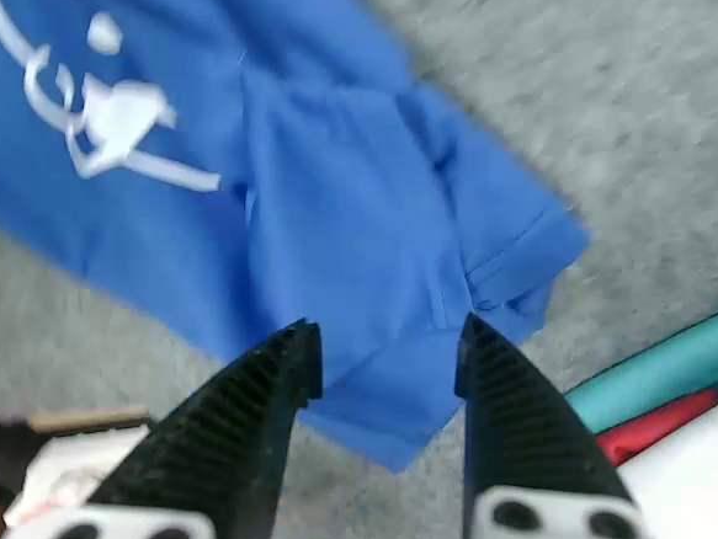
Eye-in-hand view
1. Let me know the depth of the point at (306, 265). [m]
0.236 m, roughly.
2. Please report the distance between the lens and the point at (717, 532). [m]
Maybe 0.217 m.
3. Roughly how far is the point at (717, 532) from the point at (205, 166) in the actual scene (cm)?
About 24.5 cm, straight-line.
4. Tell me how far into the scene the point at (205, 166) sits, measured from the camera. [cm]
About 21.9 cm from the camera.
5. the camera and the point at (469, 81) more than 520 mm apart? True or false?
false
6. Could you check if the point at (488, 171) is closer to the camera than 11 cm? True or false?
false
